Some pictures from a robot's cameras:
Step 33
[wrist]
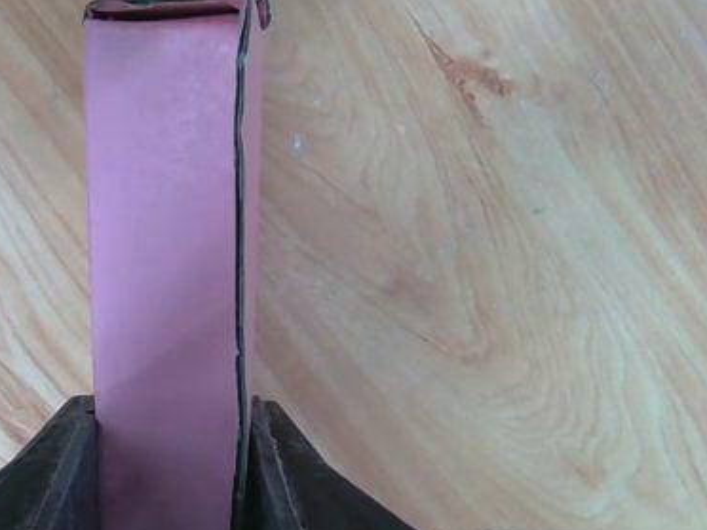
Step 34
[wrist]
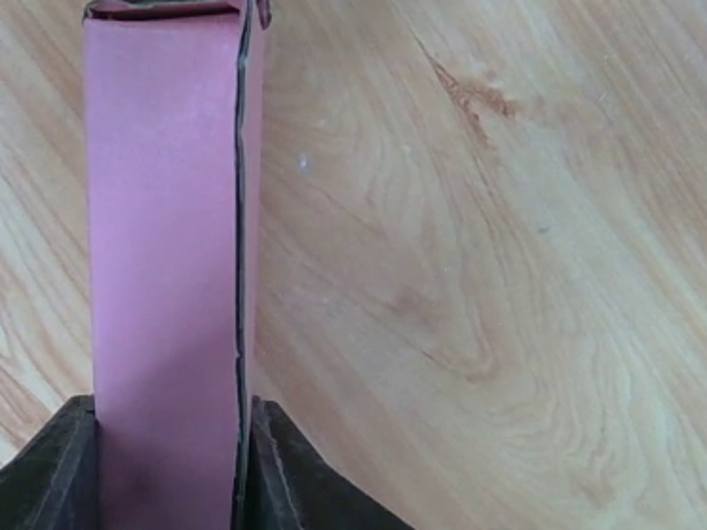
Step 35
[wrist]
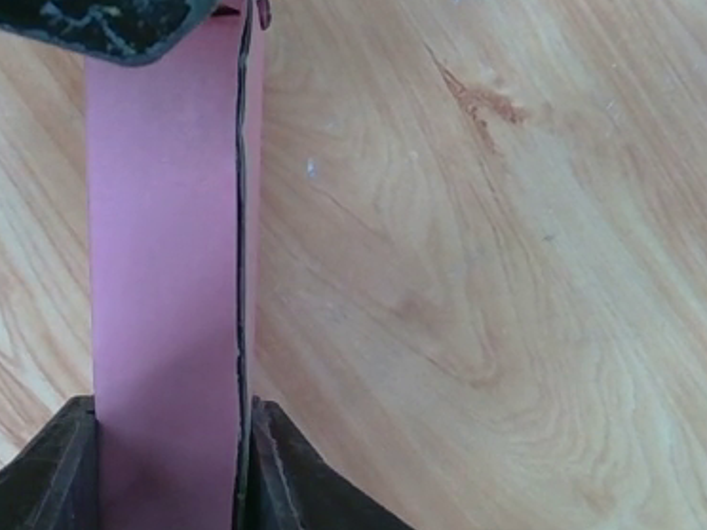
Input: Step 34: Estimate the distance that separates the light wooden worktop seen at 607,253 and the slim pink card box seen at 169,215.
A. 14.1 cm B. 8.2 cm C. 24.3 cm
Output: A
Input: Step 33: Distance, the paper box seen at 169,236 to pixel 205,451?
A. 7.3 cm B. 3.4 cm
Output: B
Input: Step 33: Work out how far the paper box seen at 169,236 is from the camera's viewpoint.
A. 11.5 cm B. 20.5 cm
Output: A
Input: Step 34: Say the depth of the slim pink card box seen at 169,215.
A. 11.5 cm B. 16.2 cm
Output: A
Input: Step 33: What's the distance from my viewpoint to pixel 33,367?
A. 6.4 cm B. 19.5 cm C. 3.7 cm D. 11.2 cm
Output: B
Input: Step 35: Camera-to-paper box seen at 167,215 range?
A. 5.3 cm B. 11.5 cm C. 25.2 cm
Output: B
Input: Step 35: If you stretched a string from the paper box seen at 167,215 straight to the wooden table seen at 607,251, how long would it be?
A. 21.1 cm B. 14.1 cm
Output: B
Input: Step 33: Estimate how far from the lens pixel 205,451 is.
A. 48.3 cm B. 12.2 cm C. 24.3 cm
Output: B
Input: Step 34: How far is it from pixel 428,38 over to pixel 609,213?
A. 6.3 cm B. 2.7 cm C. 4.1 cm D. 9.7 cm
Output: A
